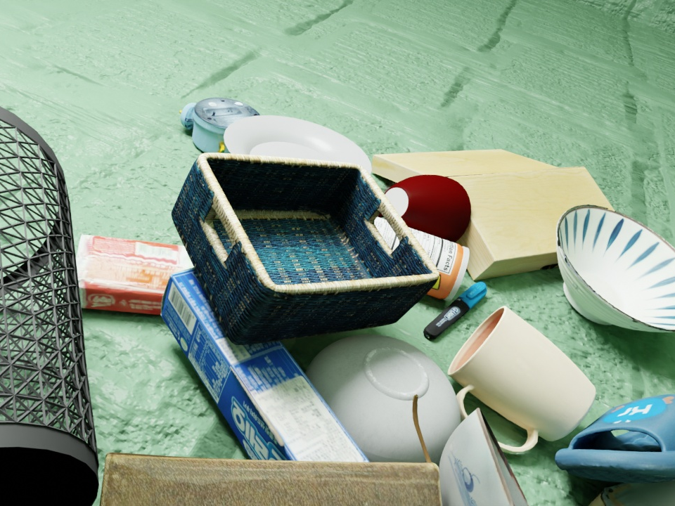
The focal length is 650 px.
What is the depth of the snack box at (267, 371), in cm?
50.1
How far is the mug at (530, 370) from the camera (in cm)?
57.0
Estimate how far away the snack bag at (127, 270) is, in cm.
60.4
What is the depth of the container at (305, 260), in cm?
54.2
